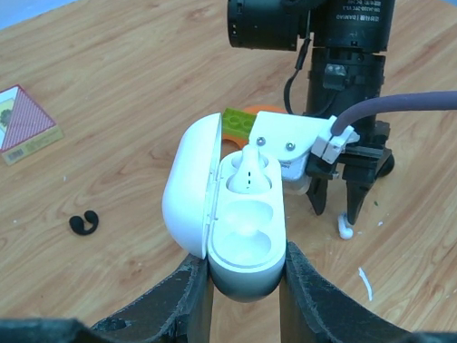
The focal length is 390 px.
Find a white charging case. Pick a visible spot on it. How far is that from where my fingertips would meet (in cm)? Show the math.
Where the fingertips would meet: at (248, 248), depth ≈ 14.9 cm
White charging case: at (224, 225), depth ≈ 12.1 cm
Ahead = object depth − fingertip depth = 12.1 − 14.9 = -2.8 cm
Right of the fingertips ≈ -0.7 cm
Down from the fingertips ≈ -1.0 cm
Distance = √(ahead² + right² + down²) = √((-2.8)² + (-0.7)² + (-1.0)²) = 3.1 cm
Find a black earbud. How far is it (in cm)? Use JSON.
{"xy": [75, 221], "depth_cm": 37.3}
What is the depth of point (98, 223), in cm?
38.6
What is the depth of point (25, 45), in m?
0.536
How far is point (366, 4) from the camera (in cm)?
26.8
